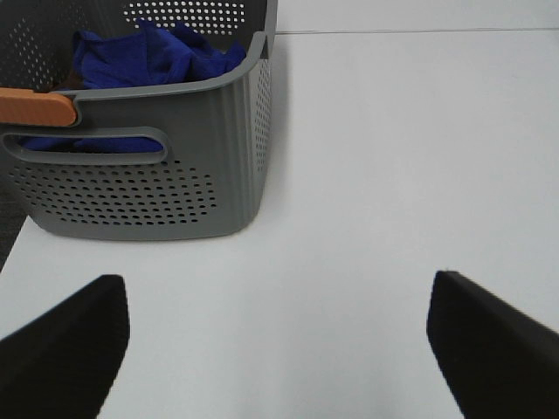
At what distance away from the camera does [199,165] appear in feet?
1.123

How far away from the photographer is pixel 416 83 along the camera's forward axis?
59.2cm

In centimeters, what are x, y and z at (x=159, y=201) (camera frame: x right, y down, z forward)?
(-10.3, 0.9, 37.4)

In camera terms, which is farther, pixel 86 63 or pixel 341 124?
pixel 341 124

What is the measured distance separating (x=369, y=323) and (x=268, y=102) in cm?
24.9

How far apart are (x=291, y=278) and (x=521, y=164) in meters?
0.298

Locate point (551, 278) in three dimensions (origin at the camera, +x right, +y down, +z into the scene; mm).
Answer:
(248, 79, 395)

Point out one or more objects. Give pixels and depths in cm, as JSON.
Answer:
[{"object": "plush royal-blue towel", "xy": [148, 52], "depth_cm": 44.2}, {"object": "grey perforated plastic basket", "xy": [140, 192], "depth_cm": 36.3}]

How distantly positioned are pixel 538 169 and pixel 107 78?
0.473 metres

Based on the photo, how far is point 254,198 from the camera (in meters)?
0.420

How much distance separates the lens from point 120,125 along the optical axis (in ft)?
0.990

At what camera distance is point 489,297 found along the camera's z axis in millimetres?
102

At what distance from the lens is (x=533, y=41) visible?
2.154ft

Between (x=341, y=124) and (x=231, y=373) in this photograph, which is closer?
(x=231, y=373)

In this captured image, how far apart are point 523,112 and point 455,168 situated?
14.7 cm

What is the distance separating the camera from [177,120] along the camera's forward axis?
0.993ft

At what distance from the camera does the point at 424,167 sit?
1.602 feet

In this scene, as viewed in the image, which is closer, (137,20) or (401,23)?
(137,20)
